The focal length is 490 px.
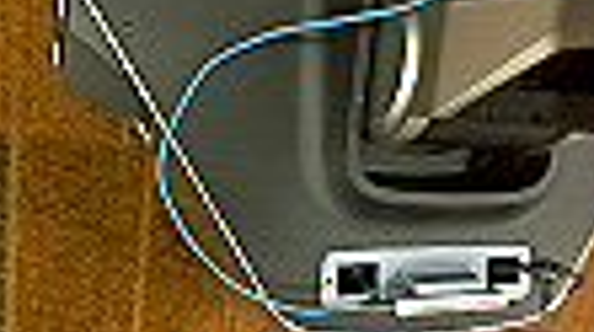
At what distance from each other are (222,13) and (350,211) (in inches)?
7.86

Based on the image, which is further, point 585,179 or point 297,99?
point 585,179

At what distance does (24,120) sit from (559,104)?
620mm

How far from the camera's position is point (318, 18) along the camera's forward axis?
0.40 m

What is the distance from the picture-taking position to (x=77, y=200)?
2.193 ft

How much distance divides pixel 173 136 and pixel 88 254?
397 mm

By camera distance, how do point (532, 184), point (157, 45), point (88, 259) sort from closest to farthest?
1. point (157, 45)
2. point (532, 184)
3. point (88, 259)

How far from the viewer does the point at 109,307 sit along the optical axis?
711mm

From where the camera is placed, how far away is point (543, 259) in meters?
0.51

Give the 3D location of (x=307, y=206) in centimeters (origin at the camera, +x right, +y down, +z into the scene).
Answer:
(0.9, 3.5, 42.7)

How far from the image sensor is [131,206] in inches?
27.27

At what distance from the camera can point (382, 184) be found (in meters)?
0.45

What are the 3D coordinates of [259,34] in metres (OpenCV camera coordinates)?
(-0.030, -0.105, 0.389)

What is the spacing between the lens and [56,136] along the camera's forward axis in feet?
2.12

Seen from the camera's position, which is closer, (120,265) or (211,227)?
(211,227)

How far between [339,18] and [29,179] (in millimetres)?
508

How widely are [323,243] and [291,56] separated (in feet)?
0.55

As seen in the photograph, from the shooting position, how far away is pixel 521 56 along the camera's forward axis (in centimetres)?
28.3

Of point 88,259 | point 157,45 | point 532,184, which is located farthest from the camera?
point 88,259

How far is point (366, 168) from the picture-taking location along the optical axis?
460mm

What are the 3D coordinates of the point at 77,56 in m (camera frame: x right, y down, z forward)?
(-0.177, -0.089, 0.384)

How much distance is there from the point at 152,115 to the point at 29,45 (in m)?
0.35

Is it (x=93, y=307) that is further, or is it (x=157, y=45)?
(x=93, y=307)
